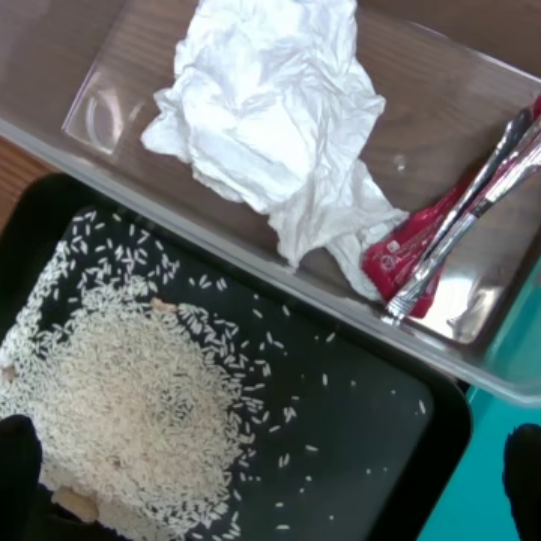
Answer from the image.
Q: from the fingertips, is the white tissue at (271, 105) under 300 mm away
A: yep
Q: How far does the hand need to go straight ahead to be even with the black tray at (382, 501)? In millimetres, please. Tell me briefly.
A: That'd be 120 mm.
Q: From what the wrist cam shows, up or down to be dead-on the black tray at (382, 501)? Tell me briefly.
A: Down.
Q: Relative to the gripper, is the black tray at (382, 501) on the left?
A: nope
